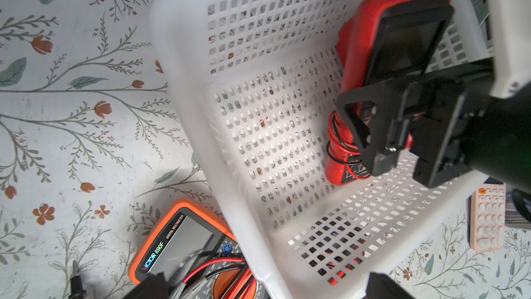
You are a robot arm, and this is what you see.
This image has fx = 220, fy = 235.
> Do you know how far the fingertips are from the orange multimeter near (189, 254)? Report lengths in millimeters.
128 millimeters
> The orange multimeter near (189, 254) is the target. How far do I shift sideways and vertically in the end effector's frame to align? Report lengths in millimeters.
left by 69 millimeters / down by 72 millimeters
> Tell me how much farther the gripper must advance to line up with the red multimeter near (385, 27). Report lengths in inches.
4.6 inches
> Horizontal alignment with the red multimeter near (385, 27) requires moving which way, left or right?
right
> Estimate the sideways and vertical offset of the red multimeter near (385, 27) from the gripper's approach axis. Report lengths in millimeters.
right by 87 millimeters / up by 100 millimeters
